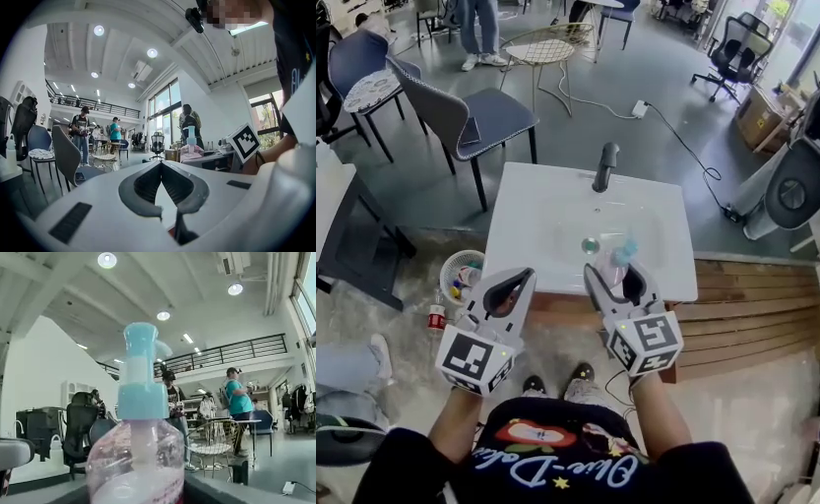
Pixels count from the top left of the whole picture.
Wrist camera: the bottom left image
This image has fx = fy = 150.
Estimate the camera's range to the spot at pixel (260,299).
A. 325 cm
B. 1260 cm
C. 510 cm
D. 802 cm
C
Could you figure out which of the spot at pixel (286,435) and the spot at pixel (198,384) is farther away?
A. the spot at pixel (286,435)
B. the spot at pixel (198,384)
B
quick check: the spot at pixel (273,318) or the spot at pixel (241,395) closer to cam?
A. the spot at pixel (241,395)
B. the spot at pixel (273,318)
A
